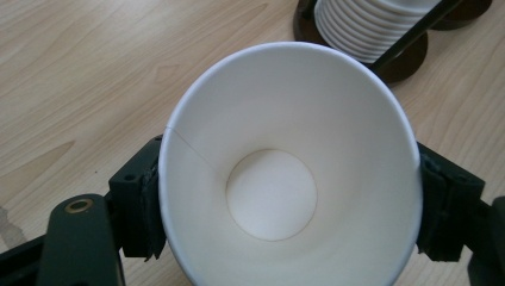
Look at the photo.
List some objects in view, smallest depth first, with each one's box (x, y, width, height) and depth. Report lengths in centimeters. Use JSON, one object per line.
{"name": "stack of white cups", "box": [314, 0, 125, 63], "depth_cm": 16.2}
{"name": "dark brown wooden holder", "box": [293, 0, 199, 85], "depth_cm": 19.2}

